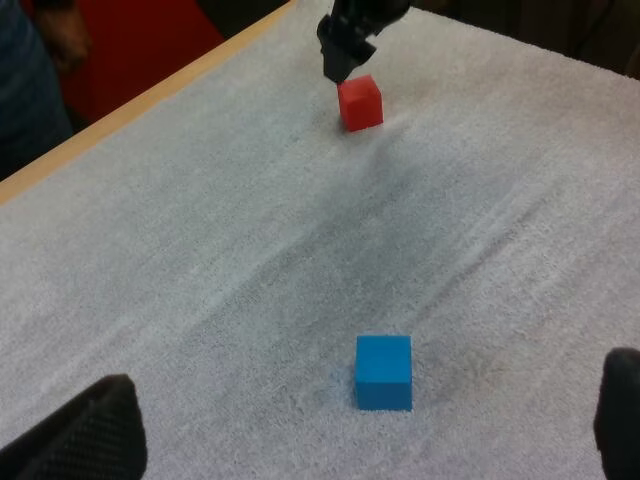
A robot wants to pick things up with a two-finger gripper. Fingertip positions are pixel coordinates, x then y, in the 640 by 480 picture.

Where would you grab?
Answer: [[344, 379], [427, 380]]

